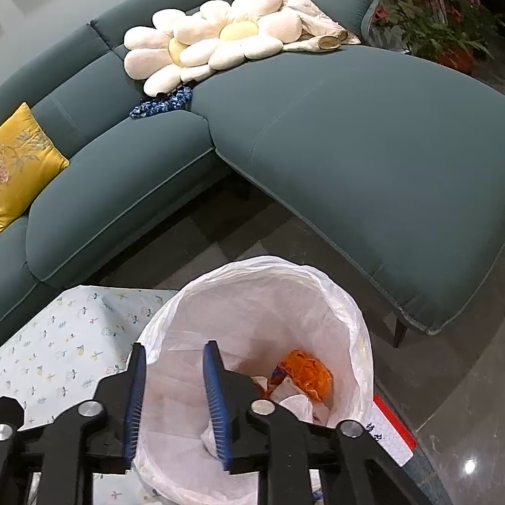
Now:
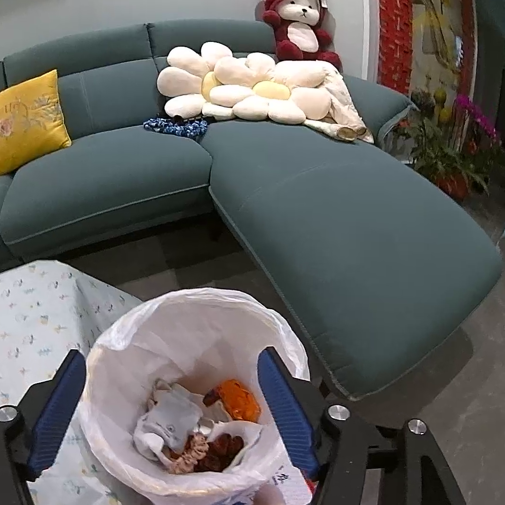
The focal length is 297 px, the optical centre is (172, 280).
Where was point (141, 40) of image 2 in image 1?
[91, 39]
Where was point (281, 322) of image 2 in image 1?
[320, 277]
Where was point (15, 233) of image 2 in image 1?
[47, 267]
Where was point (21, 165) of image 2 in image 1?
[31, 202]
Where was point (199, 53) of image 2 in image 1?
[152, 26]
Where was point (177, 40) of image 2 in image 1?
[126, 23]
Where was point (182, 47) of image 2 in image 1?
[134, 28]
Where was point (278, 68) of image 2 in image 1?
[235, 7]
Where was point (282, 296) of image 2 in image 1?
[324, 237]
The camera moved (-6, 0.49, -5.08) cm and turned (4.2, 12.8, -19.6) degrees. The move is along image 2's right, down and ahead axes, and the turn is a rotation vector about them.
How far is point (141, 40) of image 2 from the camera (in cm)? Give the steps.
Same point in image 1: (91, 39)
Lens distortion: too large to triangulate
Estimated depth ≈ 107.6 cm
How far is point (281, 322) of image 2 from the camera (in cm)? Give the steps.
Same point in image 1: (320, 277)
Lens distortion: too large to triangulate
Estimated depth ≈ 33.8 cm
